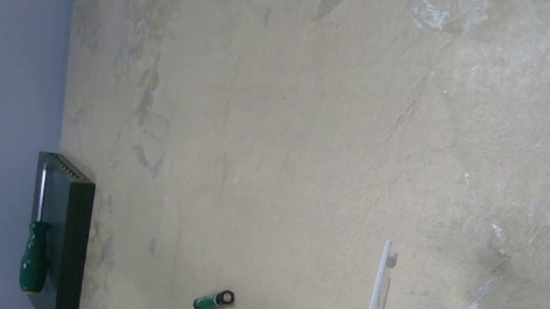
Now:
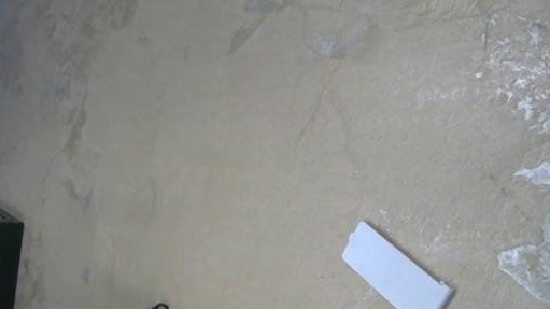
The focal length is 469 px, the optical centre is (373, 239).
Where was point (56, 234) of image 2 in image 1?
[125, 199]
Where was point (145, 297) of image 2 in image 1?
[211, 280]
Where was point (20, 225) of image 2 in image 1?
[92, 186]
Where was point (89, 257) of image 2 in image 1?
[156, 229]
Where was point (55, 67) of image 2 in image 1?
[130, 24]
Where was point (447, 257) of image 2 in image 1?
out of view
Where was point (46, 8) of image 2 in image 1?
out of view
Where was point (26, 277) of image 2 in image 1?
[96, 238]
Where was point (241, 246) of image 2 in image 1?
[318, 242]
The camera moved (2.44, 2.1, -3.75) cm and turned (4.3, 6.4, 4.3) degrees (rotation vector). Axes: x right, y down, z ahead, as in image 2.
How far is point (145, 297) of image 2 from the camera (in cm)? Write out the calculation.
In image 1: (211, 280)
Lens distortion: small
Corrected for the turn = (211, 280) rotated by (-4.3, -6.4, -4.3) degrees = (153, 333)
Shift in y = 333 − 297 = 36 px
Pixels from centre = 333 − 239 = 94 px
Depth = (focal length × move down − pixels from centre × move ahead) / shift = (469 × 2.1 − 94 × (-3.75)) / 36 = (984.9 − (-352.5)) / 36 = 1337.4 / 36 = 37.2 cm
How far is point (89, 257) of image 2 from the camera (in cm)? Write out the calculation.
In image 1: (156, 229)
Lens distortion: small
Corrected for the turn = (156, 229) rotated by (-4.3, -6.4, -4.3) degrees = (89, 284)
Shift in y = 284 − 257 = 27 px
Pixels from centre = 284 − 239 = 45 px
Depth = (focal length × move down − pixels from centre × move ahead) / shift = (469 × 2.1 − 45 × (-3.75)) / 27 = (984.9 − (-168.75)) / 27 = 1153.65 / 27 = 42.7 cm
